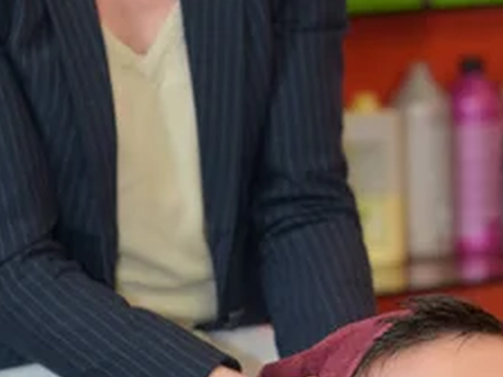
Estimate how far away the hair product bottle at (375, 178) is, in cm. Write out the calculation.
Edge pixels: (370, 92), (380, 286)
Actual span ≈ 28.4 cm
Apparent span = √((380 - 370)² + (286 - 92)²) = 194 px
Focal length ≈ 2140 px
Distance = focal length × actual span / apparent span = 2140 × 28.4 / 194 = 313.3 cm
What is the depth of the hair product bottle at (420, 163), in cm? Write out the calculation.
Edge pixels: (419, 62), (435, 260)
Actual span ≈ 29.6 cm
Apparent span = √((435 - 419)² + (260 - 62)²) = 199 px
Distance = focal length × actual span / apparent span = 2140 × 29.6 / 199 = 318.3 cm
